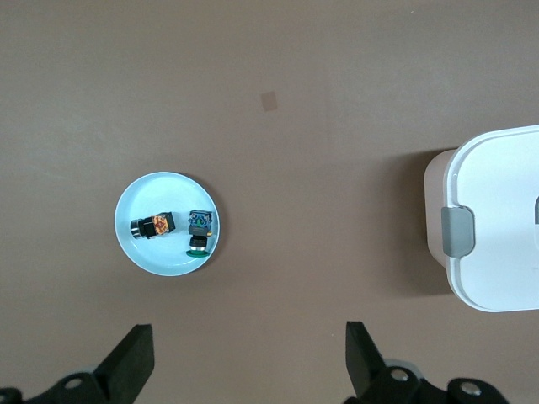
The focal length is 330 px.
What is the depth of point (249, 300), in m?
0.60
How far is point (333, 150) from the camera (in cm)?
54.8
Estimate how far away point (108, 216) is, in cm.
58.5
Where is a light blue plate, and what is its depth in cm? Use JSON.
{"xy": [157, 193], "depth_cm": 56.9}
